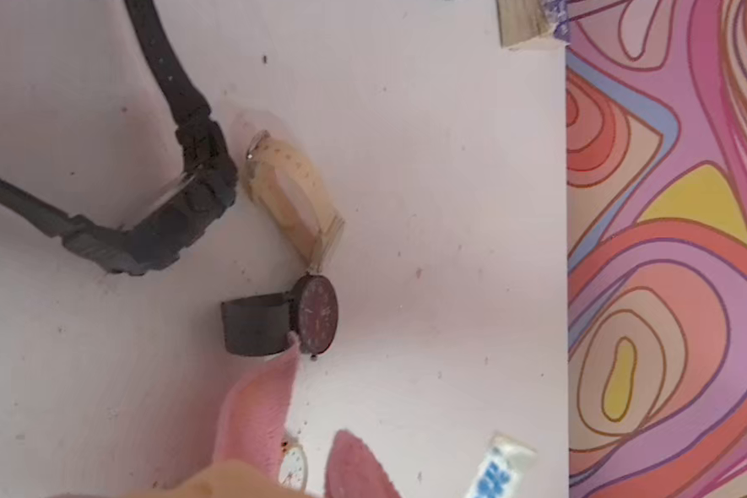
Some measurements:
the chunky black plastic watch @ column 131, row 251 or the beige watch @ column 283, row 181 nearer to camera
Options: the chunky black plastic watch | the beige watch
the chunky black plastic watch
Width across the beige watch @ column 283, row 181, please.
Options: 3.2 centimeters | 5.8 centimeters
3.2 centimeters
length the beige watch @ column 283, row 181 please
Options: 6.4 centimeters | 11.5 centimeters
6.4 centimeters
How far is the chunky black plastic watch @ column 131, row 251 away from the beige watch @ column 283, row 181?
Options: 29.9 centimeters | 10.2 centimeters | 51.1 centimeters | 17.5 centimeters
10.2 centimeters
